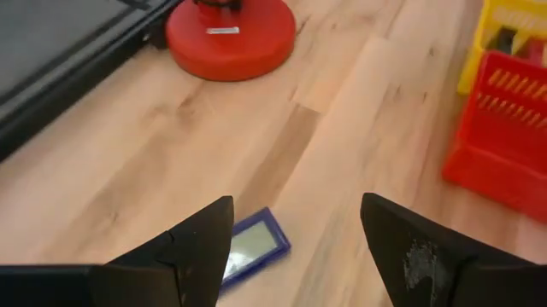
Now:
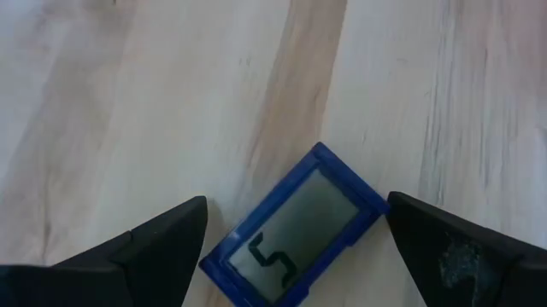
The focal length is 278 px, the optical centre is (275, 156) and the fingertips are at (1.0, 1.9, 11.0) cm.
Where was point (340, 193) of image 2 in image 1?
[270, 235]
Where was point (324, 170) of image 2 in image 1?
[265, 222]
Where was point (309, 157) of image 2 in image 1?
[259, 213]
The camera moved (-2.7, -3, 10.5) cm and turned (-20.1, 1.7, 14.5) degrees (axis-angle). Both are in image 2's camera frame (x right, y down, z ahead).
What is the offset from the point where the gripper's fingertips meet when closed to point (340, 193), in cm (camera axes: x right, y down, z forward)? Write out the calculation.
In image 1: (270, 235)
Lens distortion: small
Without the rotation = (270, 235) rotated by (20.1, -1.7, -14.5) degrees = (269, 136)
Parallax in x = 269 - 340 = -71 px
Pixels from centre = 269 - 275 = -6 px
Depth = (focal length · move right - pixels from centre · move ahead) / parallax = (278 · (-2.7) - (-6) · 10.5) / (-71) = (-750.6 - (-63)) / (-71) = -687.6 / (-71) = 9.7 cm
Right of the camera = (x - centre x) · depth / focal length = (340 - 275) · 9.7 / 278 = 2.3 cm
Down from the camera = (y - centre y) · depth / focal length = (193 - 156) · 9.7 / 278 = 1.3 cm
From the fingertips = (right, down, depth) - fingertips = (2.3, 1.3, 9.7) - (1.0, 1.9, 11.0) = (1.3, -0.6, -1.3) cm
Is that point where the fingertips would close? yes
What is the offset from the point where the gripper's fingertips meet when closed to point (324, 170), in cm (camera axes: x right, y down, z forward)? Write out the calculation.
In image 1: (265, 222)
Lens distortion: small
Without the rotation = (265, 222) rotated by (20.1, -1.7, -14.5) degrees = (261, 126)
Parallax in x = 261 - 324 = -63 px
Pixels from centre = 261 - 275 = -14 px
Depth = (focal length · move right - pixels from centre · move ahead) / parallax = (278 · (-2.7) - (-14) · 10.5) / (-63) = (-750.6 - (-147)) / (-63) = -603.6 / (-63) = 9.6 cm
Right of the camera = (x - centre x) · depth / focal length = (324 - 275) · 9.6 / 278 = 1.7 cm
Down from the camera = (y - centre y) · depth / focal length = (170 - 156) · 9.6 / 278 = 0.5 cm
From the fingertips = (right, down, depth) - fingertips = (1.7, 0.5, 9.6) - (1.0, 1.9, 11.0) = (0.7, -1.4, -1.4) cm
Is that point where the fingertips would close? maybe
